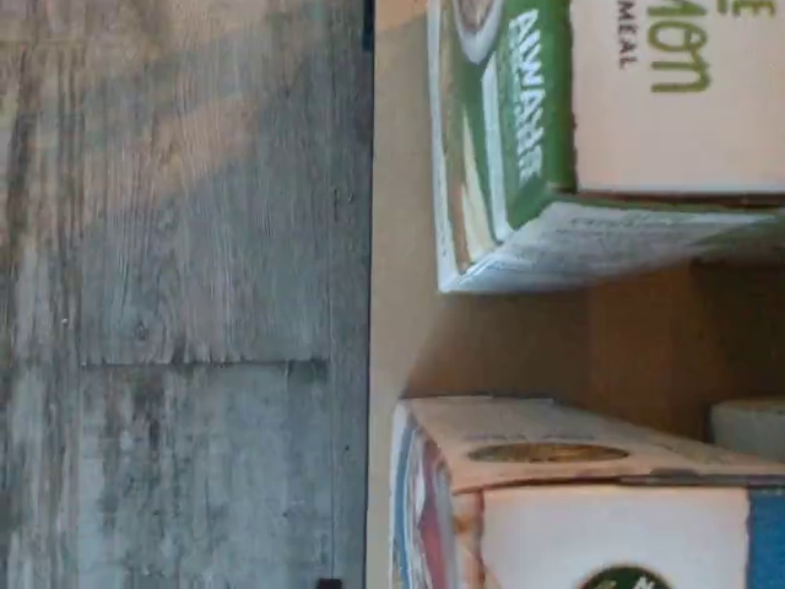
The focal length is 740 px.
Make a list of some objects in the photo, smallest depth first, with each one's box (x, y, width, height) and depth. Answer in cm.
1. green oatmeal box: [428, 0, 357, 292], 11.8 cm
2. white container: [711, 396, 74, 65], 27.6 cm

